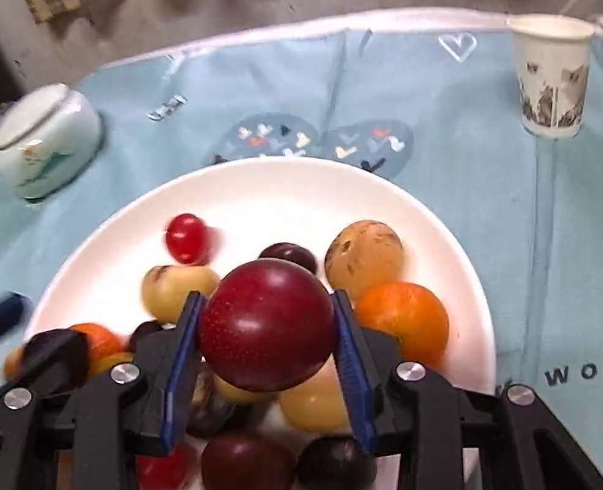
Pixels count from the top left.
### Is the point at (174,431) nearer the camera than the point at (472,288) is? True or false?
true

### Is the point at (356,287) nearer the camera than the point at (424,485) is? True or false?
false

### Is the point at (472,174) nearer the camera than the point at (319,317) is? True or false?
false

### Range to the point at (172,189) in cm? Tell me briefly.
Looking through the camera, the point at (172,189) is about 24.5 cm away.

